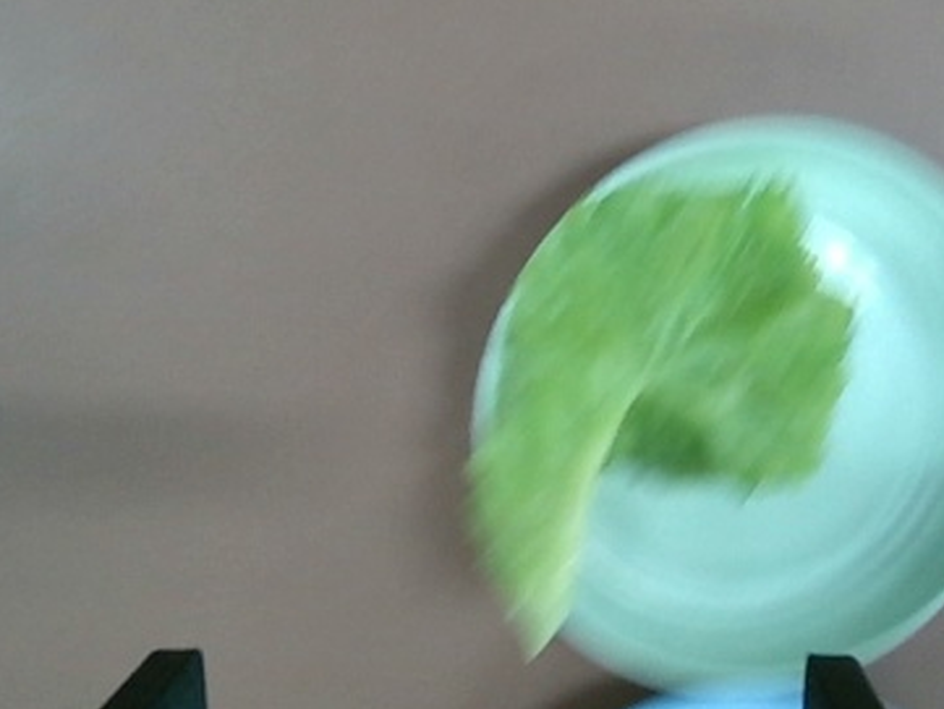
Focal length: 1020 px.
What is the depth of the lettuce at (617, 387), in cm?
34.8
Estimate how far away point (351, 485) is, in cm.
35.9
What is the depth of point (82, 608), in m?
0.35
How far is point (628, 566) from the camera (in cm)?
36.6
